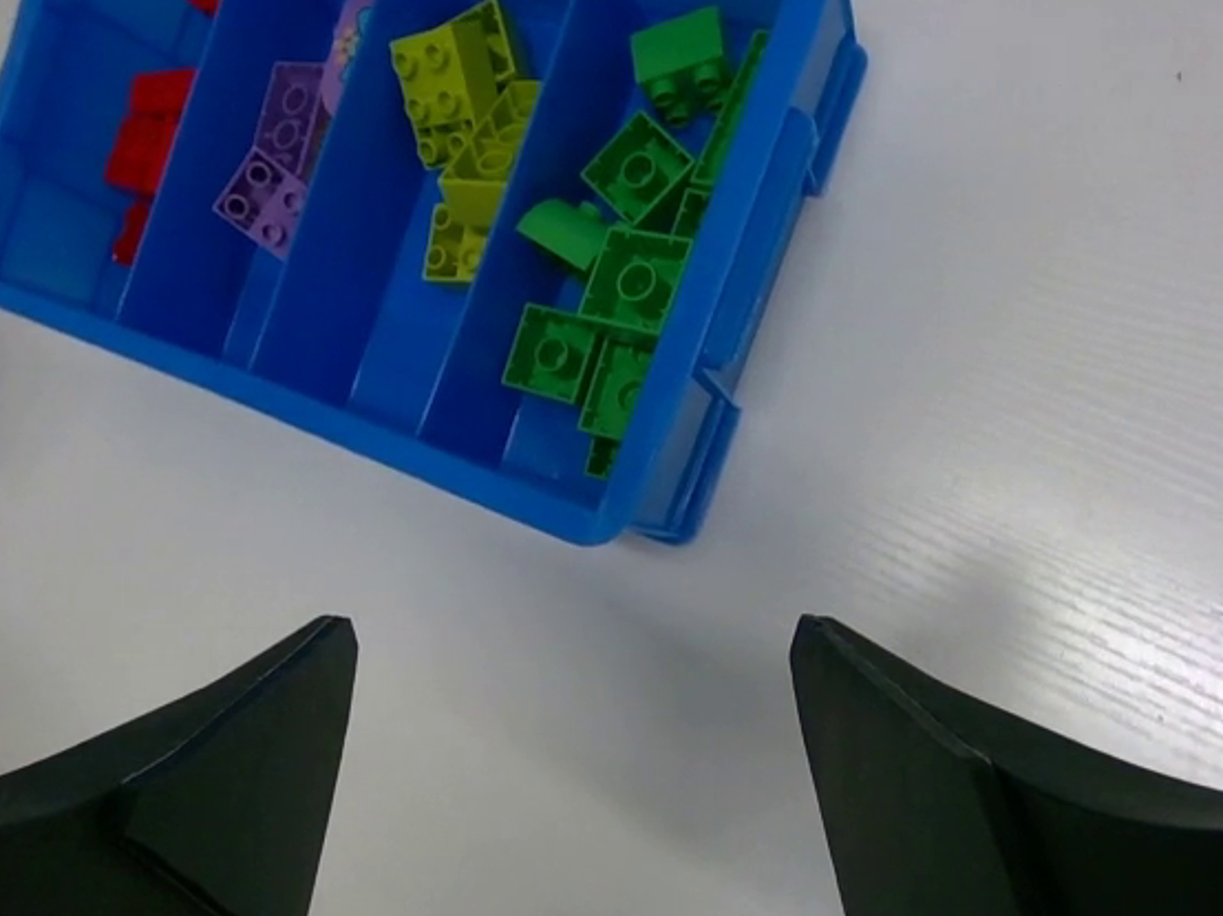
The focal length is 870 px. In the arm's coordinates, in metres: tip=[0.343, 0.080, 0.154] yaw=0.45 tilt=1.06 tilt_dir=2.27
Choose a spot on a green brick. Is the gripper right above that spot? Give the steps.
Green brick: at (643, 171)
Where the gripper would land: (770, 641)
Offset right in the picture ~ -0.034 m
Offset up in the picture ~ 0.169 m
Picture right, in the arm's axes = (cos(yaw), sin(yaw)) = (cos(0.45), sin(0.45)) = (0.900, 0.435)
Picture up, in the arm's axes = (-sin(yaw), cos(yaw)) = (-0.435, 0.900)
Move = offset right * picture right + offset up * picture up = -0.034 * (0.900, 0.435) + 0.169 * (-0.435, 0.900) = (-0.104, 0.137) m
New position = tip + move = (0.343, 0.080) + (-0.104, 0.137) = (0.239, 0.217) m
Distance to move = sqrt((-0.104)**2 + 0.137**2) = 0.172 m
Lined up (within 0.02 m)? 0.172 >= 0.02, so no
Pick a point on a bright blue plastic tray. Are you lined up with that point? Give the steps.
Bright blue plastic tray: at (338, 343)
Where the gripper would land: (770, 641)
Offset right in the picture ~ -0.169 m
Offset up in the picture ~ 0.125 m
Picture right, in the arm's axes = (cos(yaw), sin(yaw)) = (cos(0.45), sin(0.45)) = (0.900, 0.435)
Picture up, in the arm's axes = (-sin(yaw), cos(yaw)) = (-0.435, 0.900)
Move = offset right * picture right + offset up * picture up = -0.169 * (0.900, 0.435) + 0.125 * (-0.435, 0.900) = (-0.206, 0.039) m
New position = tip + move = (0.343, 0.080) + (-0.206, 0.039) = (0.137, 0.119) m
Distance to move = sqrt((-0.206)**2 + 0.039**2) = 0.210 m
Lined up (within 0.02 m)? 0.210 >= 0.02, so no
